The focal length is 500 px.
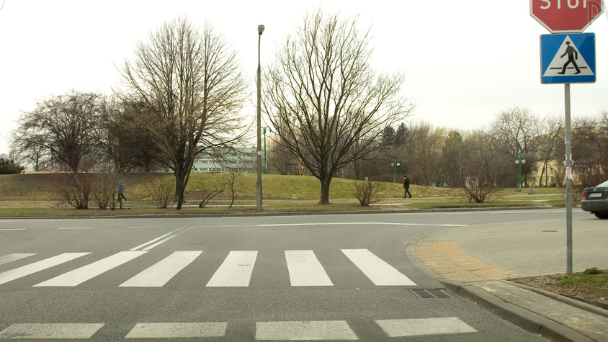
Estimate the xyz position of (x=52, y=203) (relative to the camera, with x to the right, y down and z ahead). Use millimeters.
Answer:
(-16780, 2155, 33343)

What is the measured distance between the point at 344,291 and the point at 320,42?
23.0 meters

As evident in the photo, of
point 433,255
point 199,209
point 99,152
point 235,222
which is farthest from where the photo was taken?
point 99,152

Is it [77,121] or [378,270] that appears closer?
[378,270]

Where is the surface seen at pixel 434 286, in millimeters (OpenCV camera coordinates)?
(1879, 1666, 7211)

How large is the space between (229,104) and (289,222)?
52.1 feet

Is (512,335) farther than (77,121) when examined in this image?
No

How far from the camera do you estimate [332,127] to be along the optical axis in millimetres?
28531

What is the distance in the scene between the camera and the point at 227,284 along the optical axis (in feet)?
24.0

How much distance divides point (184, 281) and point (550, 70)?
6110 mm

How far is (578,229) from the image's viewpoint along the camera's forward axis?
13.5 m

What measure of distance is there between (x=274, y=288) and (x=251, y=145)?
91.8ft

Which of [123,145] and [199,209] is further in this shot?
[123,145]

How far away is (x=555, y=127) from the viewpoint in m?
74.2

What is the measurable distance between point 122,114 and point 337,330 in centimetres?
3986

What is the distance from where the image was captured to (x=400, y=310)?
578cm

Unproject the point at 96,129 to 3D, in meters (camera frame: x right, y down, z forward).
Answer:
(-23.52, -4.75, 56.69)

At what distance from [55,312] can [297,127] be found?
23.7 metres

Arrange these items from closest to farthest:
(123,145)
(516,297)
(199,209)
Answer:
1. (516,297)
2. (199,209)
3. (123,145)

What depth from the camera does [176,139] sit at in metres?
31.3

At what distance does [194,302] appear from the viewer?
6.15 meters

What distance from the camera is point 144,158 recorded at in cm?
4699

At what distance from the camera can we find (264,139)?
57329 mm
